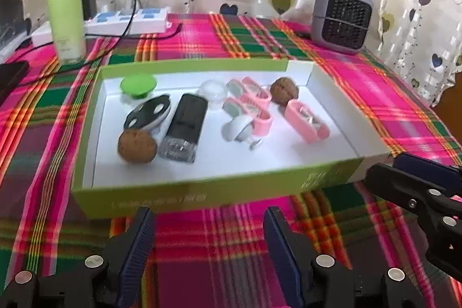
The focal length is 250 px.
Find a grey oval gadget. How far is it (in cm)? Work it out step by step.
Location: (148, 114)
Edges: (123, 128), (170, 104)
Apparent span = √((170 − 123)² + (128 − 104)²) = 53 px
Real span ≈ 4.5 cm
Depth = focal length × real span / apparent span = 250 × 4.5 / 53 = 21.2 cm
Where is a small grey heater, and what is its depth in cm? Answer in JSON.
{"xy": [343, 9], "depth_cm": 34.7}
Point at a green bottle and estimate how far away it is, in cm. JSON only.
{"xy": [64, 0], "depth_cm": 23.7}
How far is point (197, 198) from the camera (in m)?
0.154
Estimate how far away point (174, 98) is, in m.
0.249
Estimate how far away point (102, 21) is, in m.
0.359
